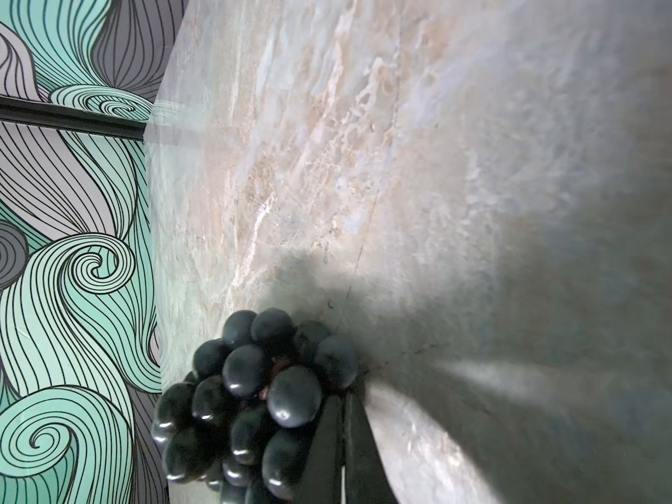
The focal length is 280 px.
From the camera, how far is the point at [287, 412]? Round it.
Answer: 4 in.
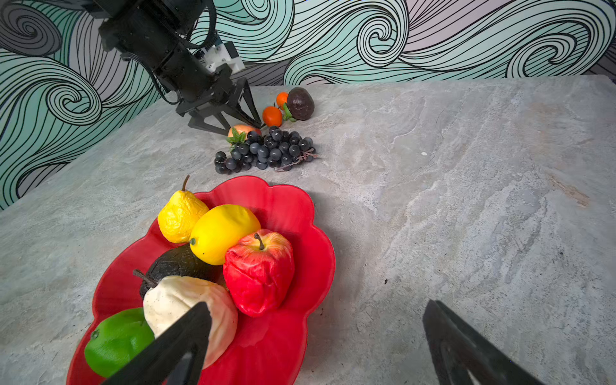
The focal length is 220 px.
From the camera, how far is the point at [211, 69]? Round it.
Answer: 13 in.
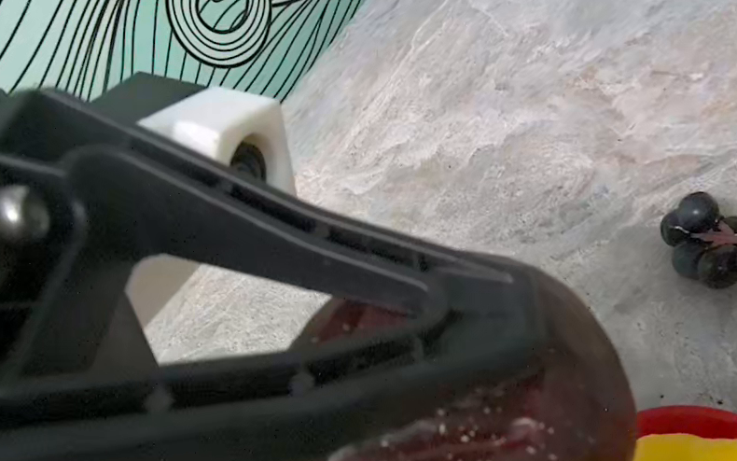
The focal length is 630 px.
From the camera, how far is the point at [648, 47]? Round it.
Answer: 17 in.
